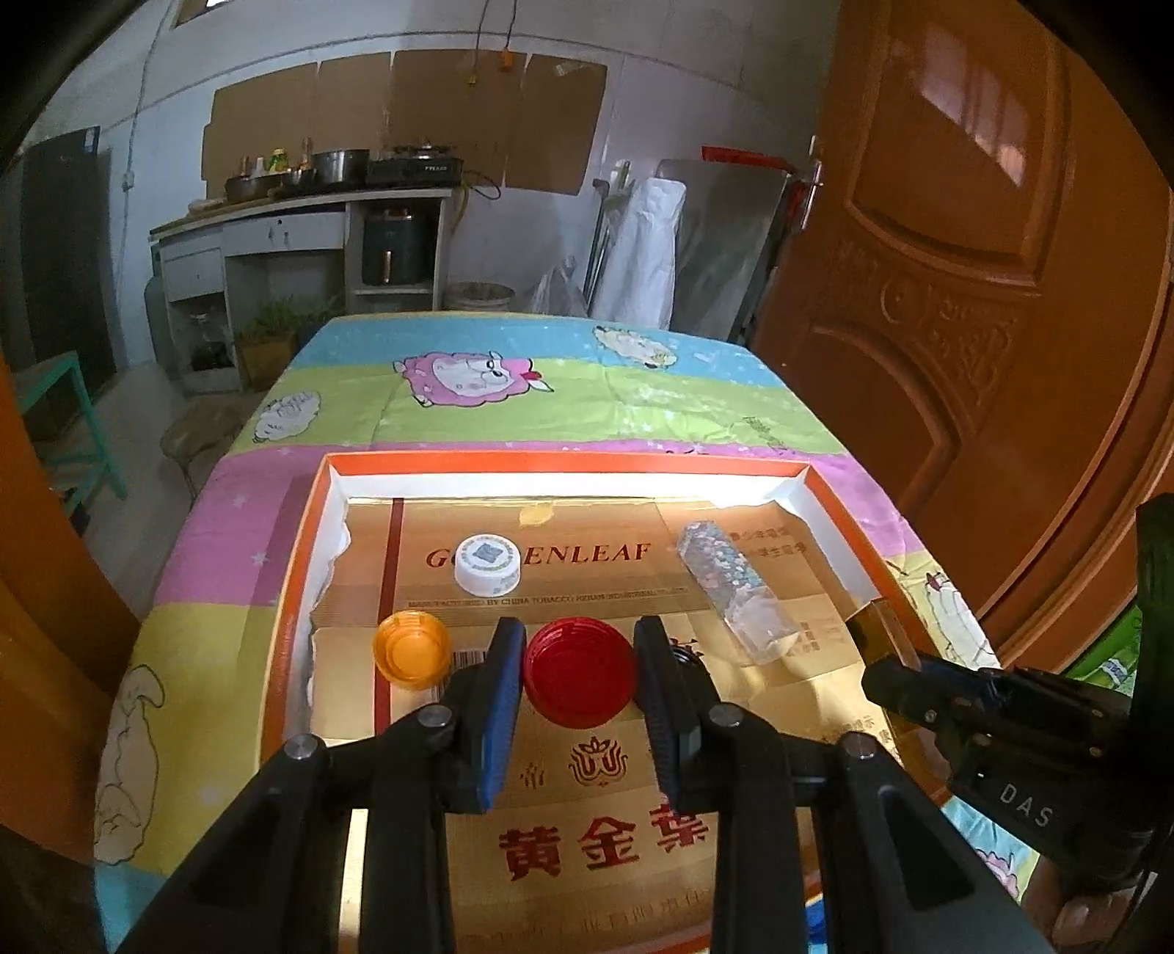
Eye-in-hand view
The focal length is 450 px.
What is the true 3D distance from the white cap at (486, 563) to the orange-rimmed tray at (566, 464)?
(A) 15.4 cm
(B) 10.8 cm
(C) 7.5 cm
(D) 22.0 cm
(C) 7.5 cm
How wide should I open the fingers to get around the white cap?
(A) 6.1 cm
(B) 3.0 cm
(B) 3.0 cm
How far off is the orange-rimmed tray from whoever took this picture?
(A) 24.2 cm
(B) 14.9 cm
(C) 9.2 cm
(A) 24.2 cm
